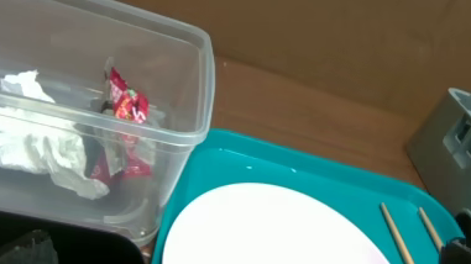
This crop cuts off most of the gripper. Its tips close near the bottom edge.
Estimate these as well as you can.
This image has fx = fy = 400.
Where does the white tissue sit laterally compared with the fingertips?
15.7 cm to the left
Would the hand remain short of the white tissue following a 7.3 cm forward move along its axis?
yes
